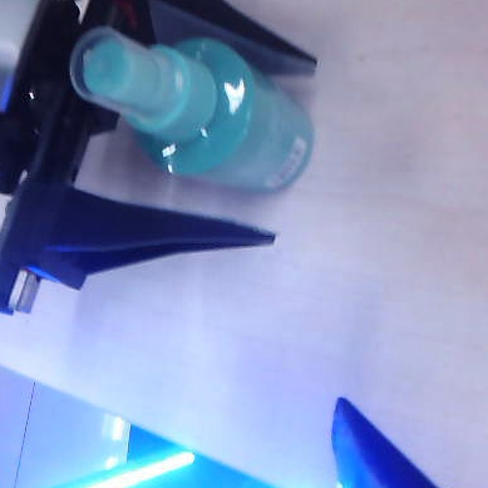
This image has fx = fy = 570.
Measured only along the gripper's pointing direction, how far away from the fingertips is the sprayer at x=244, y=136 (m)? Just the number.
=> 0.103
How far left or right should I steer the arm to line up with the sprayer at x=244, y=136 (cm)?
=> right: 3.1
